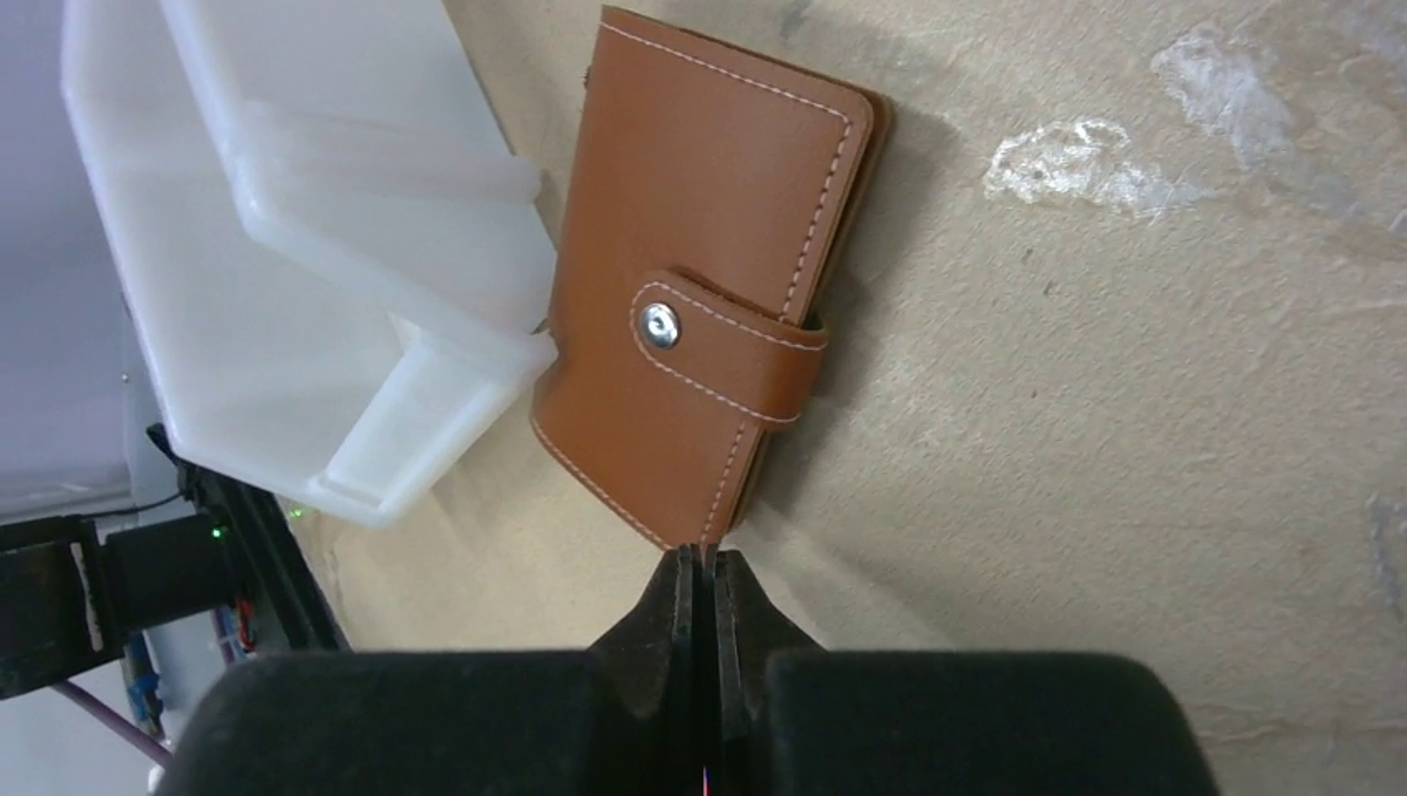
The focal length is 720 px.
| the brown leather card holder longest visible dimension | 103 mm |
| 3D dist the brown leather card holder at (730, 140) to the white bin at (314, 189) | 82 mm |
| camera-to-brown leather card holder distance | 129 mm |
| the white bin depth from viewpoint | 139 mm |
